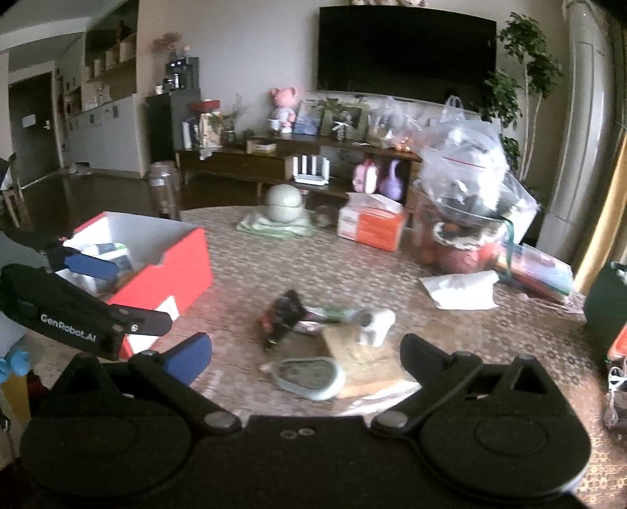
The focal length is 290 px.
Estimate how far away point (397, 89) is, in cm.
155.0
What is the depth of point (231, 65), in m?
2.031
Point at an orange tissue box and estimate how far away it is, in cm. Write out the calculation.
Location: (371, 219)
Edges: (339, 210), (403, 228)
Size in the image = √((403 − 339)² + (228 − 210)²) = 66 px
True size ≈ 13.7 cm
Depth = focal length × true size / size in the image = 290 × 13.7 / 66 = 60.2 cm
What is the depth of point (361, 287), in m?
0.488
